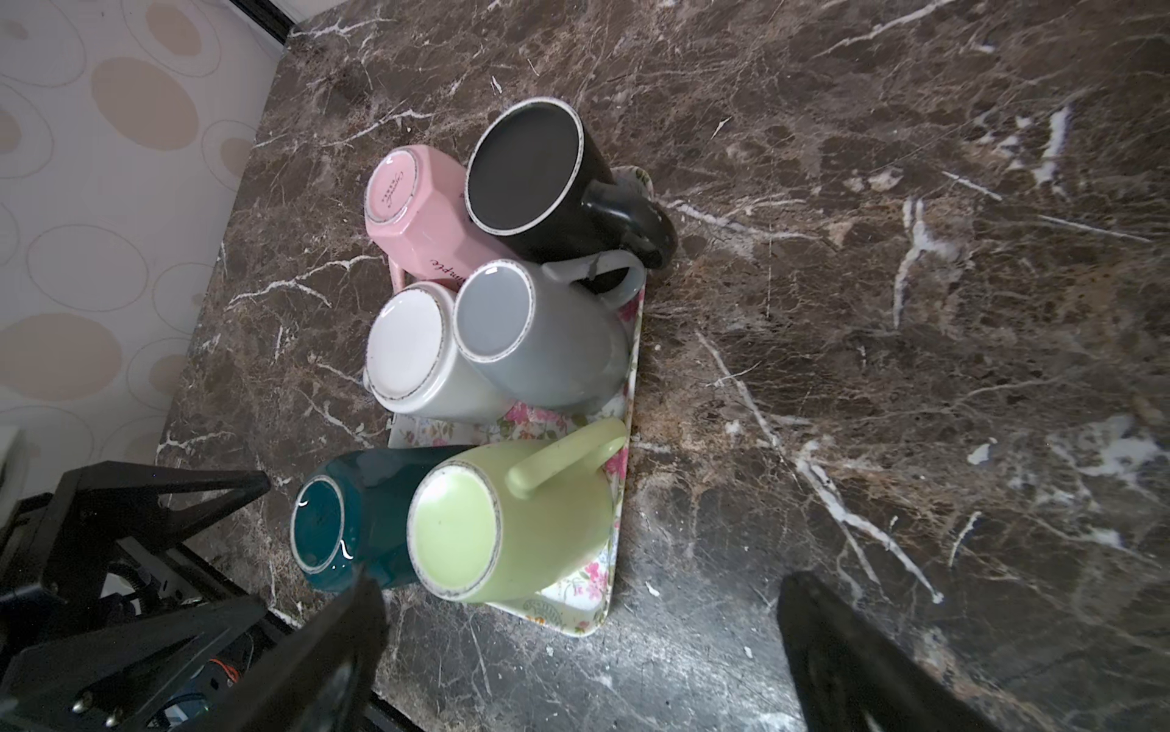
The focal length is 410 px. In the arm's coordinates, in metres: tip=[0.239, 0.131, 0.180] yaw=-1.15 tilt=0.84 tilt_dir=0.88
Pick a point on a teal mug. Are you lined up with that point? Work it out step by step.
Teal mug: at (354, 514)
Where the gripper would land, going straight down: (708, 524)
Offset right in the image ≈ -0.164 m
Offset up in the image ≈ 0.008 m
Image right, in the arm's axes = (cos(yaw), sin(yaw)) = (cos(-1.15), sin(-1.15)) = (0.408, -0.913)
Image up, in the arm's axes = (-sin(yaw), cos(yaw)) = (0.913, 0.408)
Move = offset right × image right + offset up × image up = -0.164 × (0.408, -0.913) + 0.008 × (0.913, 0.408) = (-0.060, 0.153) m
Target = tip + move = (0.239, 0.131) + (-0.060, 0.153) = (0.179, 0.284) m
Length of the move = √((-0.060)² + 0.153²) = 0.164 m
Lined up (within 0.02 m)? 0.164 ≥ 0.02, so no
